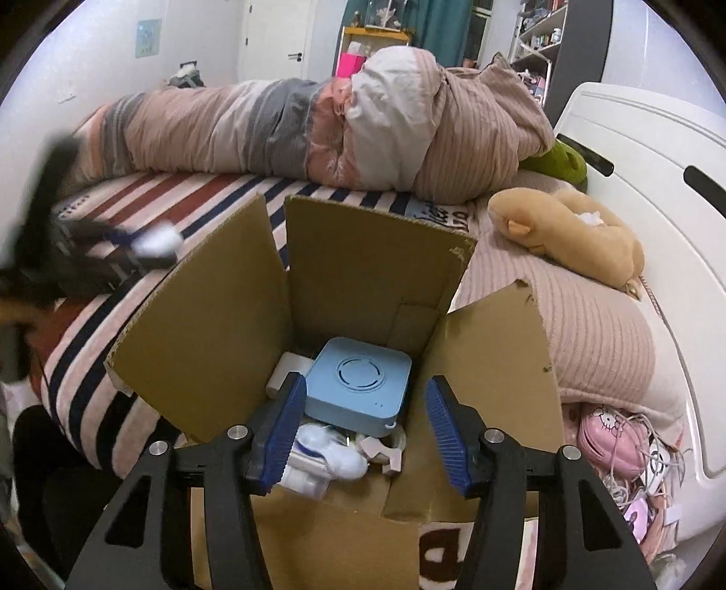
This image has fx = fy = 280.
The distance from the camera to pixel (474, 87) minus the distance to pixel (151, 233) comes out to 235 mm.
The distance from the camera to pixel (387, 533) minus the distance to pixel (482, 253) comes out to -325 mm.
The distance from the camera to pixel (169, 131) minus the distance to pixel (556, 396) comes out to 350 mm.
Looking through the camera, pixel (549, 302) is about 274 mm away.
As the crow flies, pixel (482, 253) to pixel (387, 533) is 424 mm.
